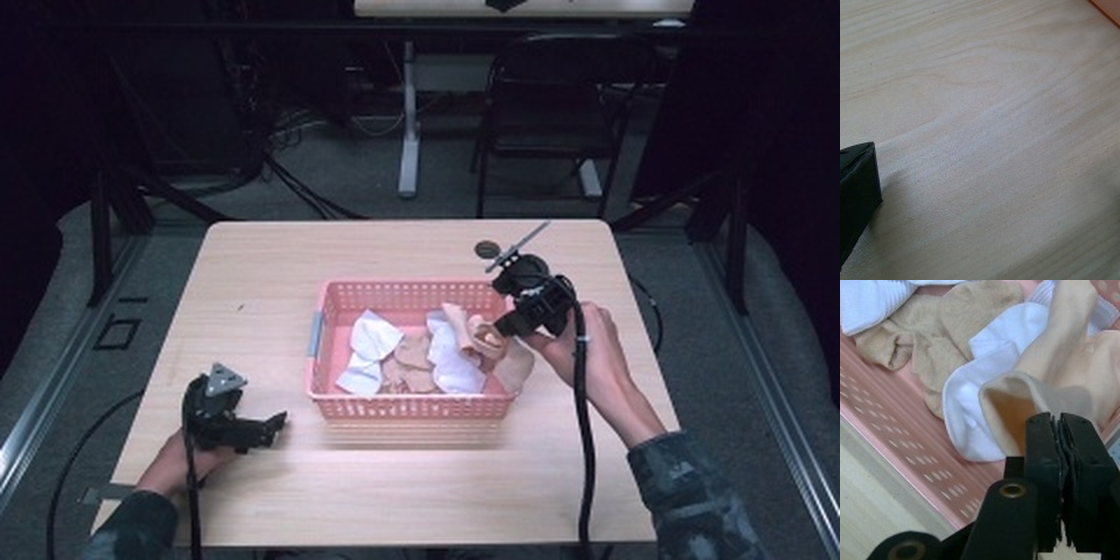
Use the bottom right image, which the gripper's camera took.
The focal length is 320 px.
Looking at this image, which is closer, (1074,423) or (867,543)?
(1074,423)

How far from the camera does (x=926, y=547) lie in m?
0.059

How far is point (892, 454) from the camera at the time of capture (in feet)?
0.609

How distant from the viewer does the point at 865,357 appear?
27.7cm

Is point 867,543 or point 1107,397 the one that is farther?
point 867,543

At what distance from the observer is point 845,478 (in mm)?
274

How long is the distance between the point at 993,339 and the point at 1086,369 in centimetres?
7.0

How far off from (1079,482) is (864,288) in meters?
0.270

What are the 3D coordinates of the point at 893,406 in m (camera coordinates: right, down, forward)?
(-0.069, -0.012, 0.276)

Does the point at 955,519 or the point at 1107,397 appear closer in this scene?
the point at 955,519

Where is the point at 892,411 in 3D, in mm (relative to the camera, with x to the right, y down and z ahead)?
(-69, -7, 269)

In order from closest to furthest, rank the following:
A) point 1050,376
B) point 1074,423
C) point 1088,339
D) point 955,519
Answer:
point 1074,423
point 955,519
point 1050,376
point 1088,339

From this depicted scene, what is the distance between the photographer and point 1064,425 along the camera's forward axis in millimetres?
109

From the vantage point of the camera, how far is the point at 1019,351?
22.4 centimetres

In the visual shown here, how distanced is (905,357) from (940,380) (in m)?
0.040

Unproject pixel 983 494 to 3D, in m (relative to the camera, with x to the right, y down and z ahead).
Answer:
(0.004, 0.059, 0.255)

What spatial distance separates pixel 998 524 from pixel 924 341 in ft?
0.742

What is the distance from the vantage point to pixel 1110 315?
25.6 centimetres

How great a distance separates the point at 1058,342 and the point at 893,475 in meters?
0.167

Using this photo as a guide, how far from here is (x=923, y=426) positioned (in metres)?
0.271

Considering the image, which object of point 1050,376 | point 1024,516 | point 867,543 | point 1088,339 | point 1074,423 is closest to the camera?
point 1024,516

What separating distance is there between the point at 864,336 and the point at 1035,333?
14.3cm

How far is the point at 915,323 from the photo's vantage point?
0.907 feet
